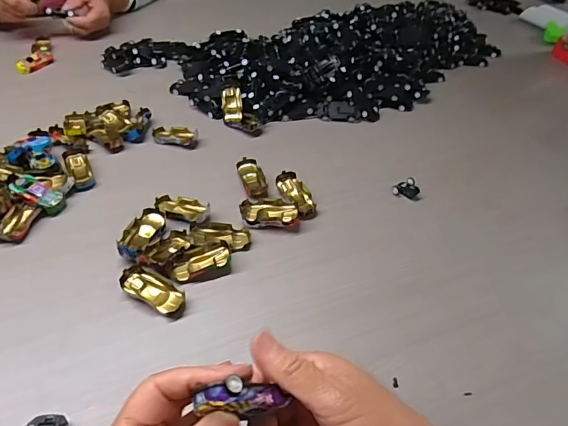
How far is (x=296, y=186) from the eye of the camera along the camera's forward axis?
52.4 cm

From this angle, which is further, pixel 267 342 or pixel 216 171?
pixel 216 171

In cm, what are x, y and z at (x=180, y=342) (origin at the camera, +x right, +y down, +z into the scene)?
(-9.2, 11.4, 37.7)

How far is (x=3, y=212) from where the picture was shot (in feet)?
1.518

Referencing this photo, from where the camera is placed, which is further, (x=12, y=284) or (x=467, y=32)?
(x=467, y=32)

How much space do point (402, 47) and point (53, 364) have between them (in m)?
0.707

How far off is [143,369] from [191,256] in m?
0.122

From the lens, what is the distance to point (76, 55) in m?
0.763

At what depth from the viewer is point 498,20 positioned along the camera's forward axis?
3.244ft

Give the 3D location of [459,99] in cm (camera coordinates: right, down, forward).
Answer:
(29.8, -19.3, 74.8)

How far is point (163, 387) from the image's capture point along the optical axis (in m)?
0.236

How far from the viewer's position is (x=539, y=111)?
72.7 cm

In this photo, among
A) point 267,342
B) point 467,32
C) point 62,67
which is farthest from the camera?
point 467,32

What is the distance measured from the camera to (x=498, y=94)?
2.568 feet

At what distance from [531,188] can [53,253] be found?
0.577 meters

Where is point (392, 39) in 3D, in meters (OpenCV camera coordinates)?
(0.186, -0.300, 0.755)

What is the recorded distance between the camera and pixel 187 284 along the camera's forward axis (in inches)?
16.51

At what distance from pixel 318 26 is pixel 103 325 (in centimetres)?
59.0

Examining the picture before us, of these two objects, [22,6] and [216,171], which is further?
[22,6]

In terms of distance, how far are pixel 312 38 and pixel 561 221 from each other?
44.3cm

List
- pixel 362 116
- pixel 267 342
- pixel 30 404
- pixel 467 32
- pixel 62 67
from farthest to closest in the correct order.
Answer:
pixel 467 32 → pixel 62 67 → pixel 362 116 → pixel 30 404 → pixel 267 342

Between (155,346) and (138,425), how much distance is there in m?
0.150

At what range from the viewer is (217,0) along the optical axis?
4.368 ft
